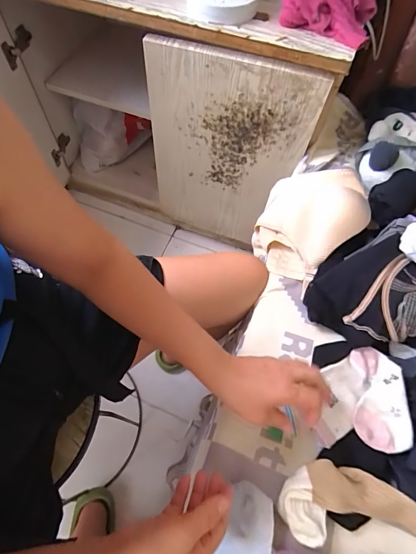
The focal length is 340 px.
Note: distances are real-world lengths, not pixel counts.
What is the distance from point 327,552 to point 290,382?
0.694 ft

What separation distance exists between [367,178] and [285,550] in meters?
0.594

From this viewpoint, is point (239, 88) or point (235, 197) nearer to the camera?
point (239, 88)

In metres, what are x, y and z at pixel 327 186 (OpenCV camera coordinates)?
(0.209, -0.162, 0.602)

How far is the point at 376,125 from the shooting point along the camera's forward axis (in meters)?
0.658

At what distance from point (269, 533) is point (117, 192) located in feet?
3.163

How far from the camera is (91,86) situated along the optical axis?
80.0 cm

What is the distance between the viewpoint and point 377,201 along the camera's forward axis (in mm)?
579

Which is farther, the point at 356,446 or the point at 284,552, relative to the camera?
the point at 356,446

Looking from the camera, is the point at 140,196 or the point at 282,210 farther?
the point at 140,196

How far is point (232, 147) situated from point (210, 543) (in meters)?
0.669

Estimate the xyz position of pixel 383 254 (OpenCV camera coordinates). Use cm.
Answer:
(26.7, -3.8, 54.5)

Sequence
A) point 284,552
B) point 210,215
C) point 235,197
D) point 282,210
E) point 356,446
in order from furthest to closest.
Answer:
point 210,215
point 235,197
point 282,210
point 356,446
point 284,552

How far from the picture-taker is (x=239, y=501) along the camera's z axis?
463 mm

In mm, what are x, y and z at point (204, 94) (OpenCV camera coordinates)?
(-8, -366, 639)

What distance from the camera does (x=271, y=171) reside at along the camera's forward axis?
77.2 centimetres

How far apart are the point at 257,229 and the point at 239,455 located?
0.377 metres

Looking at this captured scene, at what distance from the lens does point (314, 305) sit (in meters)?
0.569

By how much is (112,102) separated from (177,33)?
0.323 metres

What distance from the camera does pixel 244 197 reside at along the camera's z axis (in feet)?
2.895

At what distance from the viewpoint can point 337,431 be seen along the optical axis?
1.631 ft

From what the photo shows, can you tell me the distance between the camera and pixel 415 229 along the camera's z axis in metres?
0.529

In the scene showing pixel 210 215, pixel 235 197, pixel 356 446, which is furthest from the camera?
pixel 210 215
